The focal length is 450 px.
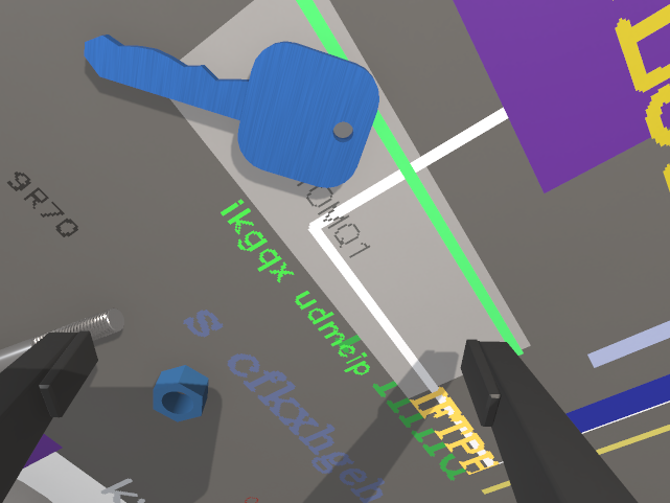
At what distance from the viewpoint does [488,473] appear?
142 mm

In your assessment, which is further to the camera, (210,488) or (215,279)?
(210,488)

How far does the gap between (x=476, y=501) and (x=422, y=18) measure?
0.144 metres

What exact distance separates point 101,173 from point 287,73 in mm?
46

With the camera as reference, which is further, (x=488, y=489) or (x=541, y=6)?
(x=488, y=489)

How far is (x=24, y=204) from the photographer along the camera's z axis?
0.099 meters

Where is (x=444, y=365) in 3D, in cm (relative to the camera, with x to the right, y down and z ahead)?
(2.9, 3.0, 12.1)

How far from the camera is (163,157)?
0.093 meters

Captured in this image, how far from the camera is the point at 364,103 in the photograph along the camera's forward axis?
0.085 meters

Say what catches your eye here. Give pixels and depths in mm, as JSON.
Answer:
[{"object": "key", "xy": [264, 104], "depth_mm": 85}, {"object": "nut", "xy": [179, 401], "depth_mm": 124}]

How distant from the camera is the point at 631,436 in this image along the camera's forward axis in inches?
5.26

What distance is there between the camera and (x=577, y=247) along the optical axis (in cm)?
10.3

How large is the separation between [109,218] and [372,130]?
0.202ft

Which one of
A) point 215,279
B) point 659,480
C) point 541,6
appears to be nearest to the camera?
point 541,6

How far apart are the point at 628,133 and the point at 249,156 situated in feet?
0.248

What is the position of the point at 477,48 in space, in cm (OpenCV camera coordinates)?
(2.6, -3.7, 8.3)

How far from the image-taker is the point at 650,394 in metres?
0.125

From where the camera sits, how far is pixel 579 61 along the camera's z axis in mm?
84
